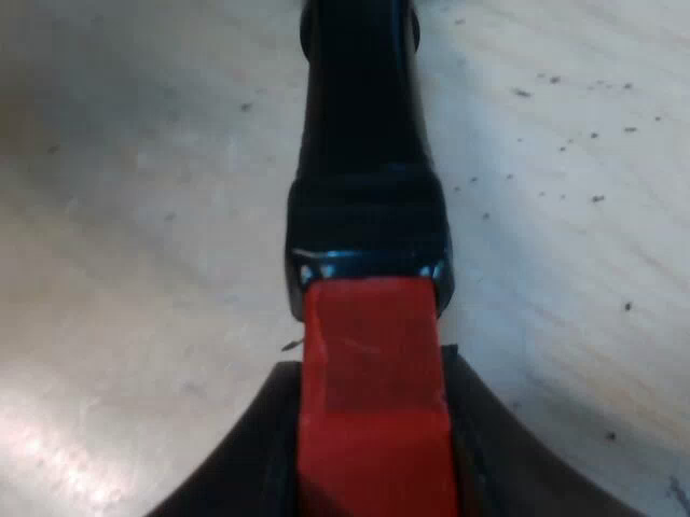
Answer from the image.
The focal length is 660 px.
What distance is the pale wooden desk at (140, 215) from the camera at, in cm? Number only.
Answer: 17.8
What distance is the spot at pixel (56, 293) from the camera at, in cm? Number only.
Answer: 17.3
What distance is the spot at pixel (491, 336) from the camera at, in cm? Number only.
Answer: 16.0
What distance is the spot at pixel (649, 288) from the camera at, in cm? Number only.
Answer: 16.0
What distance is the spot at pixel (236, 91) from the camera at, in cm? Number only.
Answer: 18.9
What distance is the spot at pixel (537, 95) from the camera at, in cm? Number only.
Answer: 18.1
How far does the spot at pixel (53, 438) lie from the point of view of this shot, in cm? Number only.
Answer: 16.0
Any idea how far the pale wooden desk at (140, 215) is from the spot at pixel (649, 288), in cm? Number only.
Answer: 13.2
